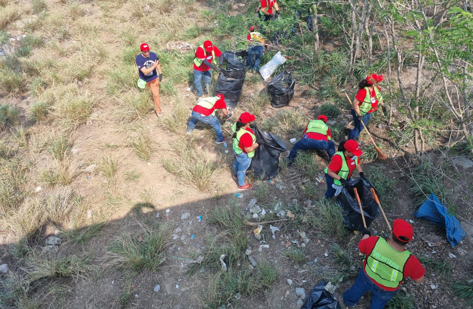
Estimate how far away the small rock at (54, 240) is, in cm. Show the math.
Edges: (45, 240), (60, 241)
Physical span: about 20.5 cm
Apparent span = sqrt((60 - 45)^2 + (241 - 240)^2) = 15 px
Focal length: about 280 px
Depth = focal length * physical span / apparent span = 280 * 20.5 / 15 = 382.7 cm
